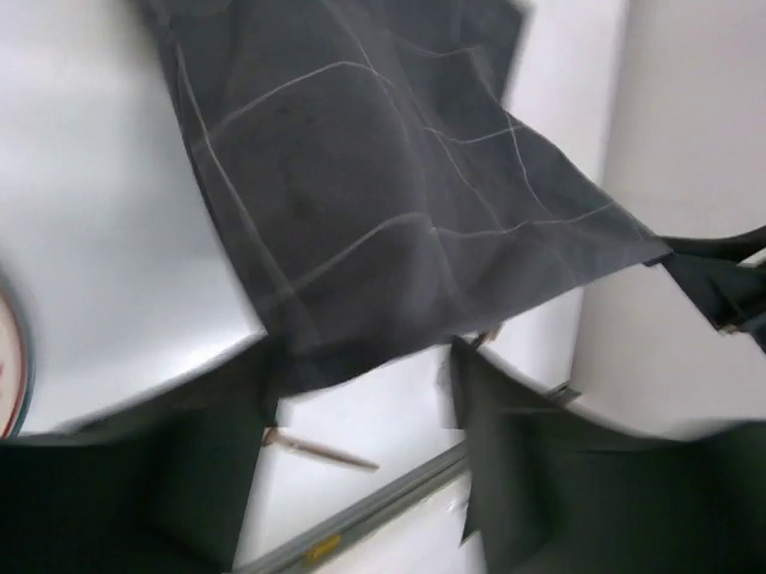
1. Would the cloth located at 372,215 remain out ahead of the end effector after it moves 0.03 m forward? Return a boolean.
true
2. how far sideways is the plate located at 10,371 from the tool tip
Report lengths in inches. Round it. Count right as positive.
-8
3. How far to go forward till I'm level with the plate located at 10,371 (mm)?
39
